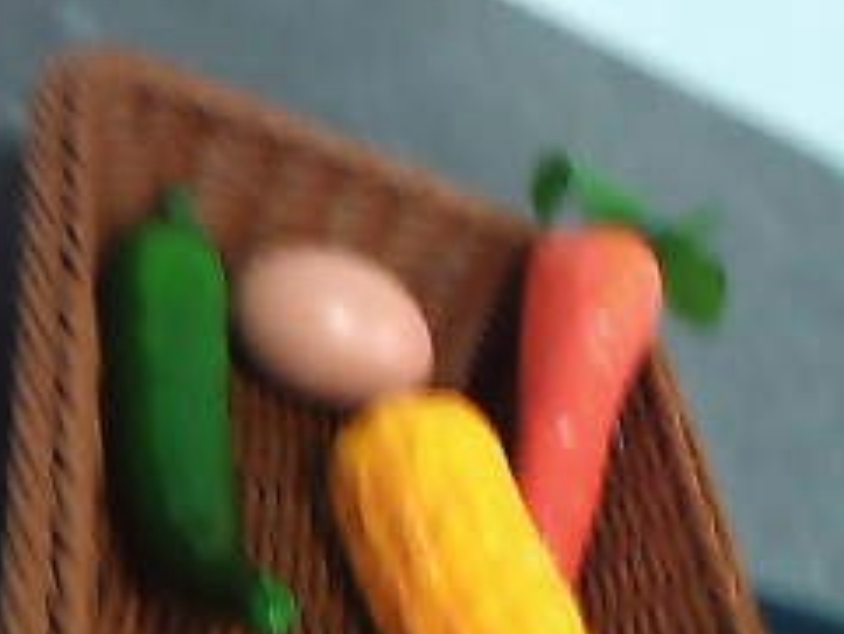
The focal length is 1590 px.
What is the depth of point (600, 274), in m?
0.47
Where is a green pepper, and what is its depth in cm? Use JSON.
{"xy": [176, 408], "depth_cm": 38.7}
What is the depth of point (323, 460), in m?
0.45
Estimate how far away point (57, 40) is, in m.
0.53
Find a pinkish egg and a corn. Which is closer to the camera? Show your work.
Pinkish egg: at (334, 317), depth ~ 43.7 cm
Corn: at (488, 621), depth ~ 37.9 cm
Compare the depths: 37.9 < 43.7
Closer to the camera: corn
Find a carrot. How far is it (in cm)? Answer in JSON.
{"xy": [583, 366], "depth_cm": 45.8}
